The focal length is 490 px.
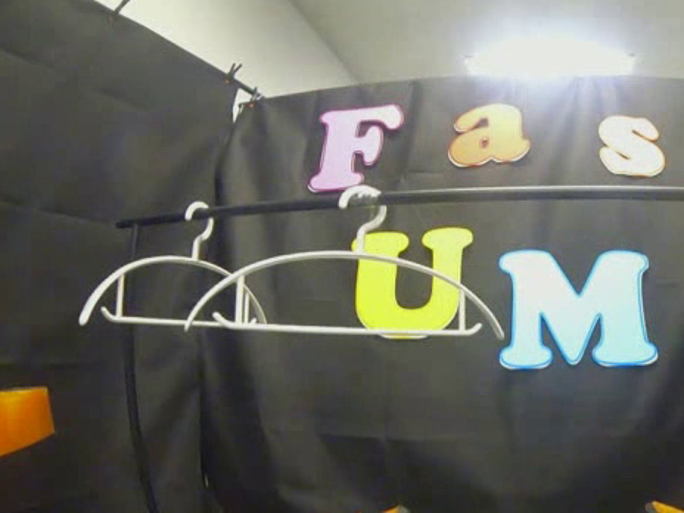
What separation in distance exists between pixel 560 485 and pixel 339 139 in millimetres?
1210

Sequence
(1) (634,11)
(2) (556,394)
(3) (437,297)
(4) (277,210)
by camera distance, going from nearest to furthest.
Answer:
(4) (277,210), (2) (556,394), (3) (437,297), (1) (634,11)

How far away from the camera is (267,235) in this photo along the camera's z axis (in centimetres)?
137.0

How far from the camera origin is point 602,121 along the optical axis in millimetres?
1120

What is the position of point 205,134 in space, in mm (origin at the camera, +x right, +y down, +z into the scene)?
(-482, -445, 1484)

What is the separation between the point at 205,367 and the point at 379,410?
0.541 m

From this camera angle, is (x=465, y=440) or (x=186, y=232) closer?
(x=465, y=440)

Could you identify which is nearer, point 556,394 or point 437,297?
point 556,394

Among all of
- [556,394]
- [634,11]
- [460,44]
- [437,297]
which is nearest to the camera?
[556,394]

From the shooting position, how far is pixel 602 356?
86.9 cm

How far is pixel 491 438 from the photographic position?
909mm

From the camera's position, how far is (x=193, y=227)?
1.352 metres

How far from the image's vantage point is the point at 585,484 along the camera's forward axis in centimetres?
79.1

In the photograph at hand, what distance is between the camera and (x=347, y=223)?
4.200 feet

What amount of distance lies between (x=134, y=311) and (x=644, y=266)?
4.160ft

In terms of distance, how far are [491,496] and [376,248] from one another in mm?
736

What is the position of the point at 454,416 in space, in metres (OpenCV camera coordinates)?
(0.232, 0.400, 0.961)

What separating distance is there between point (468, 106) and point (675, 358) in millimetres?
975

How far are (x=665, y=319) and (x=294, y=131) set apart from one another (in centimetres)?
124.1

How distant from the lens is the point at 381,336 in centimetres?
110.8

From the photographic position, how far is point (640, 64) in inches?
94.78

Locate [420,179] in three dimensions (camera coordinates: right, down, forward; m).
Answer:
(0.204, -0.237, 1.246)

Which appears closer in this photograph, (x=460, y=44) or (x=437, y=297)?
(x=437, y=297)
